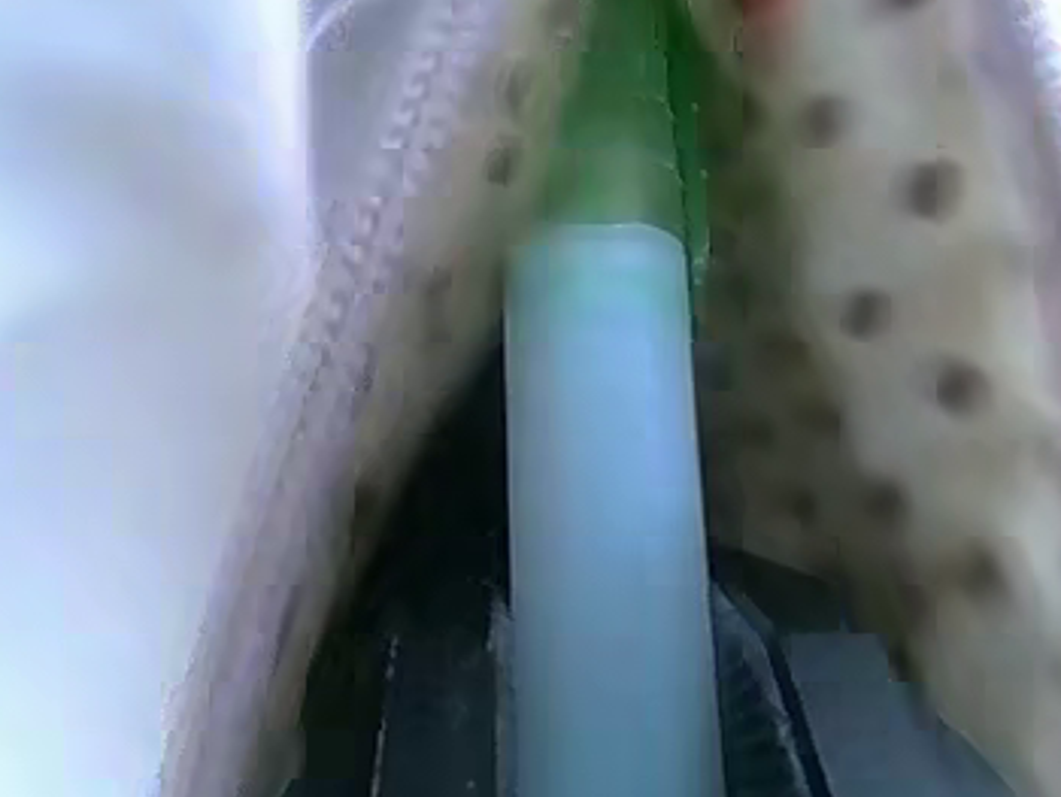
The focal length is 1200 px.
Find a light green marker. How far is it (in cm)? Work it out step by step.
Location: (610, 674)
Opposite edges: (510, 588), (707, 577)
Size in pixels = √((707 - 510)² + (588 - 577)²) = 197 px
Real size ≈ 1.2 cm
Depth = focal length × real size / size in pixels = 1200 × 1.2 / 197 = 7.3 cm
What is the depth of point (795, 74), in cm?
7.6
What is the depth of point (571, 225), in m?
0.07
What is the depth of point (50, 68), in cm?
19.3
